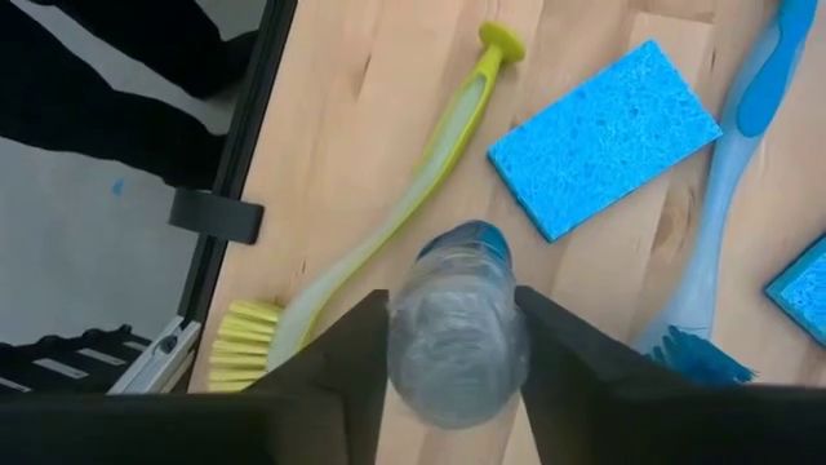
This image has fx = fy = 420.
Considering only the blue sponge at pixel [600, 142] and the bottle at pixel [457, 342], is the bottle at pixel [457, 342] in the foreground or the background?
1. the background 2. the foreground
2
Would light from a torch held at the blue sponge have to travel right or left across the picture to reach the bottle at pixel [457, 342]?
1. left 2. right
1
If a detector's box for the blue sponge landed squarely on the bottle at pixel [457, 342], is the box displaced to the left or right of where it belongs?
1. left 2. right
1
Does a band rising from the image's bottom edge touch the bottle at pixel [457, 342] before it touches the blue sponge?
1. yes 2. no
1
